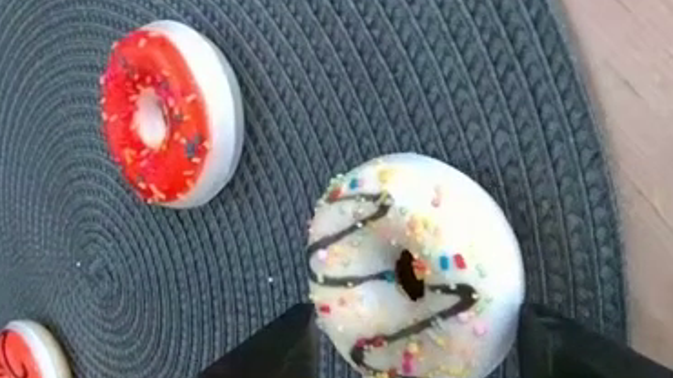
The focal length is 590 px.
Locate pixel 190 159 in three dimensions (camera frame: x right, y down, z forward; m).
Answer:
(-0.035, -0.007, 0.147)

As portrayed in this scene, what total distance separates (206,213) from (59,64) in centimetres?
8.9

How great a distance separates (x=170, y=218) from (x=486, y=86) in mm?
115

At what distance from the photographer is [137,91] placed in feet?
0.53

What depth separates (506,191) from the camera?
0.12 m

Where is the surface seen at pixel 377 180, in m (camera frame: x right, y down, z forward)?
(0.008, -0.001, 0.110)

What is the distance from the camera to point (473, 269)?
100mm

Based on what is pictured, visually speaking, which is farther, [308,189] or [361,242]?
[308,189]

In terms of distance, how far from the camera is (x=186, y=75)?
146 mm

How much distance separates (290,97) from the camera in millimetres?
150

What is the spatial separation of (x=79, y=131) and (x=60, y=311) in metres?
0.08

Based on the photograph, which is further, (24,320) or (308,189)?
(24,320)

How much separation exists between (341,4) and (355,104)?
22 mm

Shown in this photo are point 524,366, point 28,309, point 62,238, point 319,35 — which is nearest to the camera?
point 524,366

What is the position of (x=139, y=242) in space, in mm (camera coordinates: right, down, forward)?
(-66, 18, 204)

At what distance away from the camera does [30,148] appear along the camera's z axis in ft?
0.80

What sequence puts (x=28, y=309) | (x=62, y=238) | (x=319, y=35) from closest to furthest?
(x=319, y=35)
(x=62, y=238)
(x=28, y=309)

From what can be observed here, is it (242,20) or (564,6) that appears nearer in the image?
(564,6)

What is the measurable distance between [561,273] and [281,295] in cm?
7.8

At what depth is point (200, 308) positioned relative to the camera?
0.609 feet

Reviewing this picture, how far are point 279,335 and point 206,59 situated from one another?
0.08 meters

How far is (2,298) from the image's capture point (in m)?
0.29

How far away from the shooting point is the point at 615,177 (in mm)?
103
